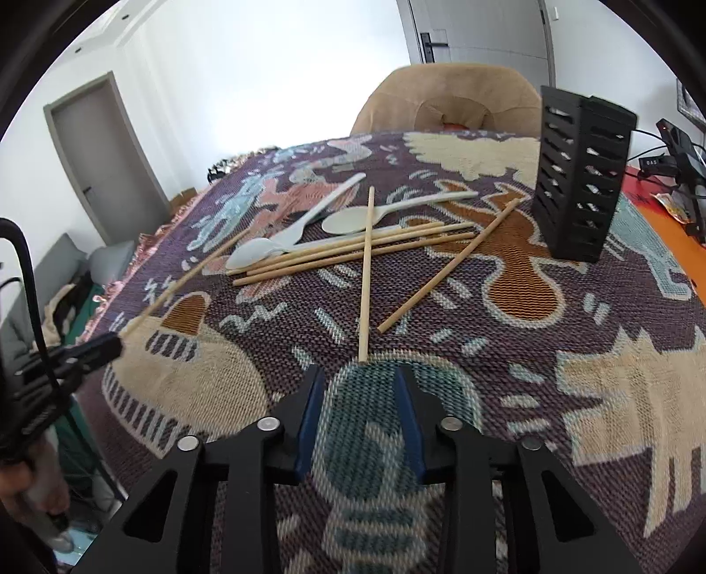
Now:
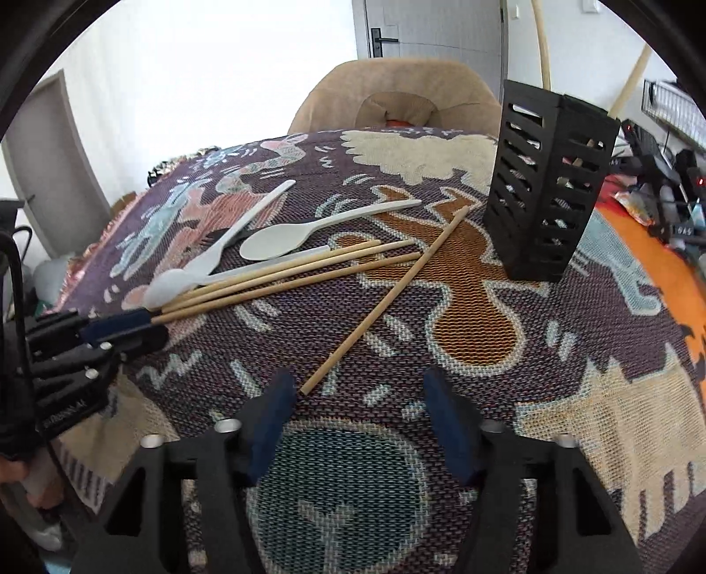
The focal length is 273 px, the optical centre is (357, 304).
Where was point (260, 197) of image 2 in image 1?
[334, 186]
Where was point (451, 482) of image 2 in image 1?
[501, 413]
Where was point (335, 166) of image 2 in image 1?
[400, 163]
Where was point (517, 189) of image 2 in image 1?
[558, 182]
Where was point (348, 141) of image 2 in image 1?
[410, 141]
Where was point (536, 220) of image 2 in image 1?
[572, 203]
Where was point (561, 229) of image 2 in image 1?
[593, 212]
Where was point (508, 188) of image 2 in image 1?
[552, 182]
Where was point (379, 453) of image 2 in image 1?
[442, 382]
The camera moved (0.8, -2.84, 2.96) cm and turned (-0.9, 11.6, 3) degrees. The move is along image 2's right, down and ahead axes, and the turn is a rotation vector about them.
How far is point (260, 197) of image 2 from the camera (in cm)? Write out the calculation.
Match in image 1: (334, 186)
Lens distortion: too large to triangulate
Estimated depth ≈ 26.6 cm
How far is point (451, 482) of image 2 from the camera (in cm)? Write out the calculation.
Match in image 1: (501, 413)
Lens distortion: too large to triangulate
Estimated depth ≈ 9.2 cm
